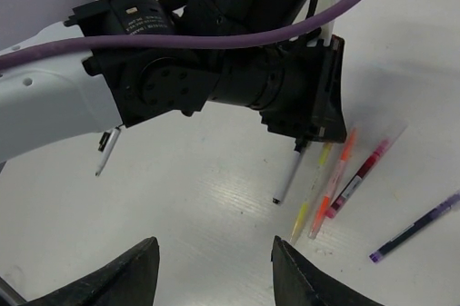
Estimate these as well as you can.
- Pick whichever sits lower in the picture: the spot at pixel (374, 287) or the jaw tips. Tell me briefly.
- The spot at pixel (374, 287) is lower in the picture.
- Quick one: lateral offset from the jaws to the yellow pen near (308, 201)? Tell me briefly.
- It's 4.1 in right.
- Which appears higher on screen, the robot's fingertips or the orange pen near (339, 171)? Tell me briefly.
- The orange pen near (339, 171) is higher in the picture.
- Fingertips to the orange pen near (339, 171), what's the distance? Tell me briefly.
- Close to 12.6 in.
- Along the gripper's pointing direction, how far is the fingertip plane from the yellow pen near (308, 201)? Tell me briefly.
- 8.0 in from the fingertips.
